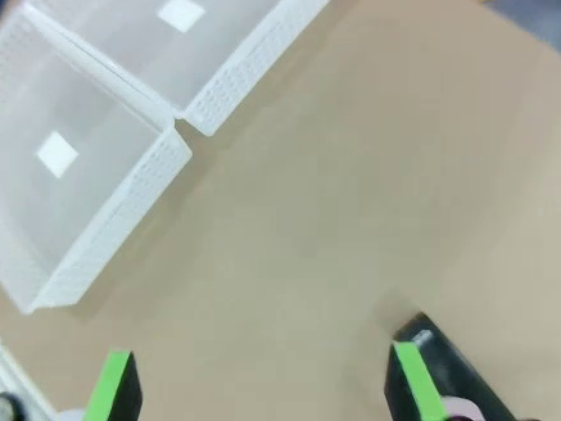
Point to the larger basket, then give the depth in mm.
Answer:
(100, 235), 387 mm

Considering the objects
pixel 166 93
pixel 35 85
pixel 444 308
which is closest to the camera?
pixel 444 308

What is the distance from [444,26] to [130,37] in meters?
0.339

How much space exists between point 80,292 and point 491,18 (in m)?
0.489

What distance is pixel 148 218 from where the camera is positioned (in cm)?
43.2

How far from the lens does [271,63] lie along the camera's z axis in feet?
1.425

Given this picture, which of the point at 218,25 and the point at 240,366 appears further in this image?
the point at 218,25

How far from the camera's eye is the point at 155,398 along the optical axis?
1.281 feet

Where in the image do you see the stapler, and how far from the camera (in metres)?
(466,376), 0.310 metres

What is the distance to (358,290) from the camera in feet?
1.241

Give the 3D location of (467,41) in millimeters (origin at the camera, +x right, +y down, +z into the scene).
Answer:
(182, -164, 407)

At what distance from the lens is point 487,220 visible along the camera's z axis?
36.9cm

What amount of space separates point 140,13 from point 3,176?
251 millimetres

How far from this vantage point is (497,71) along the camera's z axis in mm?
395

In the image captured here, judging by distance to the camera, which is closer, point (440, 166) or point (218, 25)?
point (440, 166)

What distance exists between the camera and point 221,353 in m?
0.389

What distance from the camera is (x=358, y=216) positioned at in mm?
392

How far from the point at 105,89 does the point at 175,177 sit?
142 mm

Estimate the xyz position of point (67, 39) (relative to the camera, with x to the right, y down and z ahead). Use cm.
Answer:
(-21.8, -18.0, 42.5)
